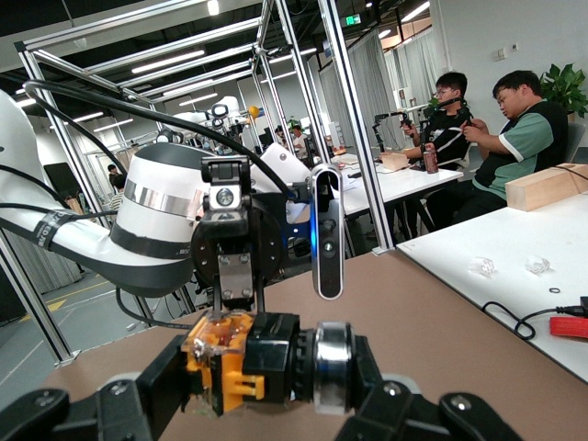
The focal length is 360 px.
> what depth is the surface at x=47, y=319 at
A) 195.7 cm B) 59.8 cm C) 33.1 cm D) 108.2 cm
D)
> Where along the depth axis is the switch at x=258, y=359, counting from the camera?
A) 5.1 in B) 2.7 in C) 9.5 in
A)
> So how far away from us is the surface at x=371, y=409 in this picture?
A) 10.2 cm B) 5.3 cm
A)
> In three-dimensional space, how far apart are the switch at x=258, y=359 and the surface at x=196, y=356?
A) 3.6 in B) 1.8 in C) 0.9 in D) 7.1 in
C)
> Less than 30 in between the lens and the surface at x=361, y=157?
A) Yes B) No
B)
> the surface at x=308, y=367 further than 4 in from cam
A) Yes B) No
A)
